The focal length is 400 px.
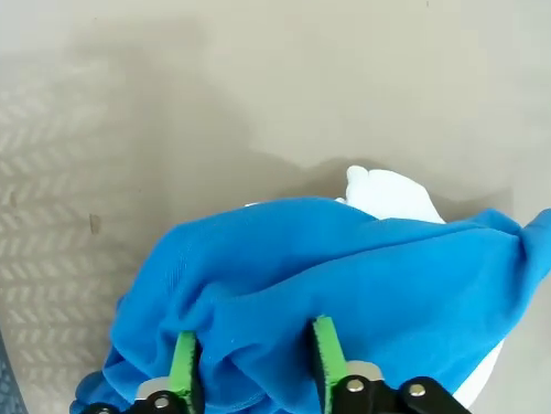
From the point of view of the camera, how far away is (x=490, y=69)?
0.255m

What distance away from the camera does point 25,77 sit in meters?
0.203

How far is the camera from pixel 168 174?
9.23 inches

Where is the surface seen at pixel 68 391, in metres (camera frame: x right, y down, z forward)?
(-0.161, 0.142, 0.258)

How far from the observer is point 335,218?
154 mm

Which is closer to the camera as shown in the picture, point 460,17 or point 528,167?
point 460,17

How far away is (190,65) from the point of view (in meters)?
0.221

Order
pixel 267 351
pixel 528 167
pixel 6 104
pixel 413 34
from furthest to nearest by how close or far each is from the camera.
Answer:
pixel 528 167 > pixel 413 34 > pixel 6 104 > pixel 267 351

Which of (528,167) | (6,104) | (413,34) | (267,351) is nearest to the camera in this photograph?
(267,351)

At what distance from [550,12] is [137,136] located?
342 millimetres

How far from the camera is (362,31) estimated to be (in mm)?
234

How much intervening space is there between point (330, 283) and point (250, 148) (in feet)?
0.408

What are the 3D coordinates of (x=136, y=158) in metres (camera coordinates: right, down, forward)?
(-0.083, -0.030, 0.229)

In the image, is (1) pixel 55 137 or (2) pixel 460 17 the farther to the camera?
(2) pixel 460 17

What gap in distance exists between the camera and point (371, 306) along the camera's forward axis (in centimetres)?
14.1

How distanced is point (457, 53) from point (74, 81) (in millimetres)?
253

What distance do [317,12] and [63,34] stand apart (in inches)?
6.14

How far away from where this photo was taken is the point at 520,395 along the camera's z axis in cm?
35.8

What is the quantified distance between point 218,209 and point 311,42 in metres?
0.118

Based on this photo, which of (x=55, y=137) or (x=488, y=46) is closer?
(x=55, y=137)

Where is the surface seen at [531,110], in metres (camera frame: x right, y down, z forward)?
(0.207, -0.080, 0.270)

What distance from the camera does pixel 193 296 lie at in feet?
0.455

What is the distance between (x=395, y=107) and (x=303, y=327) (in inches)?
6.78
